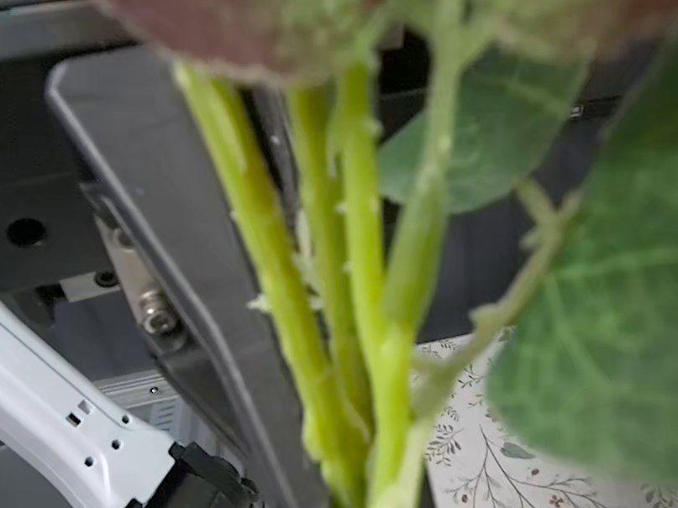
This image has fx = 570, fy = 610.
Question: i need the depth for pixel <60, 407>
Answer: 0.352 m

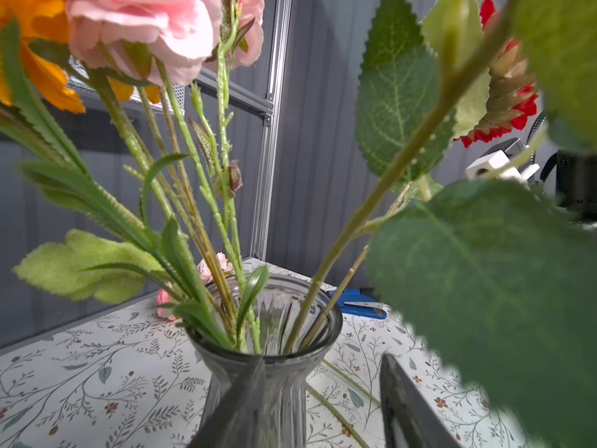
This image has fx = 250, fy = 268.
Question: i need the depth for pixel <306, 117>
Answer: 0.771 m

